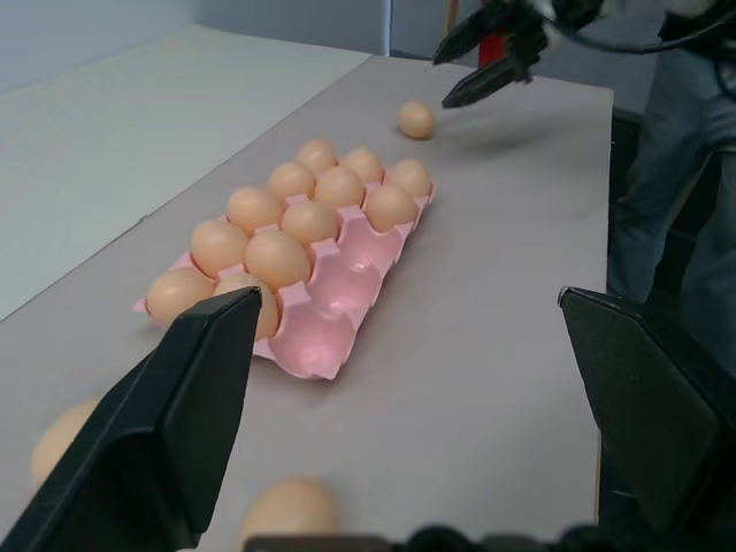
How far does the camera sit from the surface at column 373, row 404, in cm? Its depth is about 25.6 cm.
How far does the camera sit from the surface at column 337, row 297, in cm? Its depth is about 30.7 cm.
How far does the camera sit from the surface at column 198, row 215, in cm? Its depth is about 39.3 cm.
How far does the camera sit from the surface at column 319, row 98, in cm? Its depth is about 60.2 cm.
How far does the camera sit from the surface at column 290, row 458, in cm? Its depth is about 23.1 cm.
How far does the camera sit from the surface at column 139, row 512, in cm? Its depth is about 6.2 cm.
